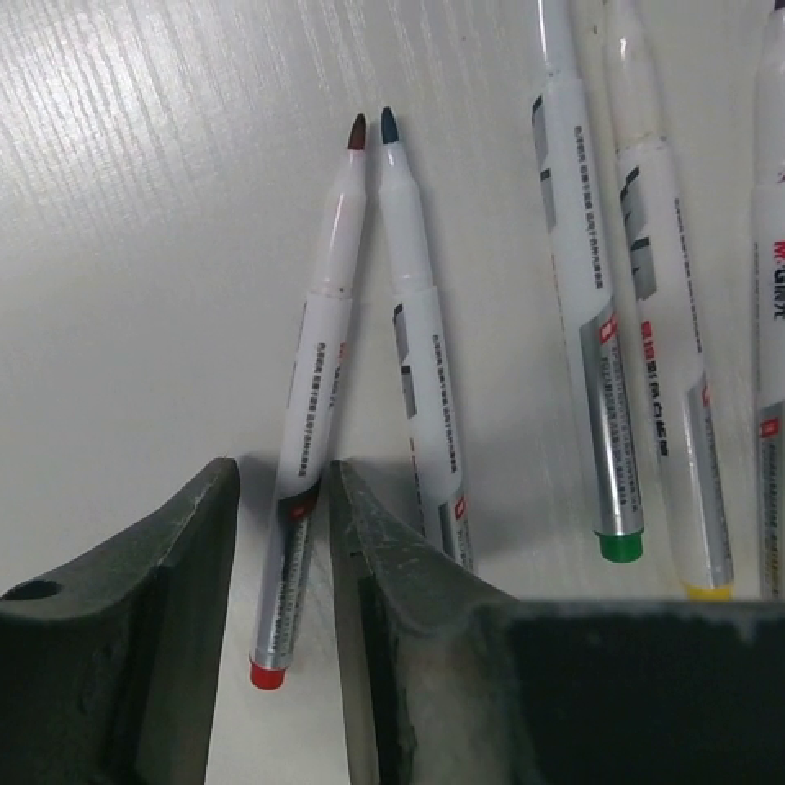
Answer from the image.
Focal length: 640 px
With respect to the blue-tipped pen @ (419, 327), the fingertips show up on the left side of the frame.
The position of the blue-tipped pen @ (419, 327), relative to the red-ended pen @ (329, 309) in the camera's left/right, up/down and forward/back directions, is 2 cm right, 0 cm down and 0 cm back.
